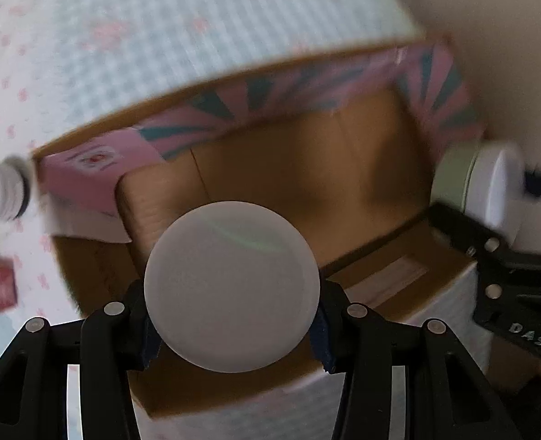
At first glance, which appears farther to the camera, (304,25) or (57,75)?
(304,25)

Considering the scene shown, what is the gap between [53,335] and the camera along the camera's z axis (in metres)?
0.064

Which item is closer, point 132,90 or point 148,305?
point 148,305

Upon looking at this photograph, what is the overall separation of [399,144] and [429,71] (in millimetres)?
87

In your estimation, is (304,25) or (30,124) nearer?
(30,124)

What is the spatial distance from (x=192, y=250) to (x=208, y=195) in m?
0.144

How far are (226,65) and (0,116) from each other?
25.1cm

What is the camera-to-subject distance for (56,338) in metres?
0.063

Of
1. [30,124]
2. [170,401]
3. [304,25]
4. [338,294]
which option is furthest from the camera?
[304,25]

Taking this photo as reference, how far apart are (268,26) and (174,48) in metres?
0.099

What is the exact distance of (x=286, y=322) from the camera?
0.085 metres

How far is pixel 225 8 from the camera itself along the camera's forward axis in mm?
224

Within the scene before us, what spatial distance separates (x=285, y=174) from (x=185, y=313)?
0.582 feet

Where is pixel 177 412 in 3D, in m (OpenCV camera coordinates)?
(-0.055, 0.127, 0.144)

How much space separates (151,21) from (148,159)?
15.3 cm

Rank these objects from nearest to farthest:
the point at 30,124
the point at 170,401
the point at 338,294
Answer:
1. the point at 338,294
2. the point at 170,401
3. the point at 30,124

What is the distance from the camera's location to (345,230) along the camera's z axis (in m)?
0.252

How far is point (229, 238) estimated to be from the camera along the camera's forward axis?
0.087 m

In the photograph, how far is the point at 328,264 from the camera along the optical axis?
24.8cm

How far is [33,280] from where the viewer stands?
195mm

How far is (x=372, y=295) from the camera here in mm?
197

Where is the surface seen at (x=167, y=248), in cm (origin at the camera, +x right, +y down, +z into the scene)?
(-3.1, 0.9, 8.3)

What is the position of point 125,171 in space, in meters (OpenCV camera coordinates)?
(-0.114, -0.037, 0.198)
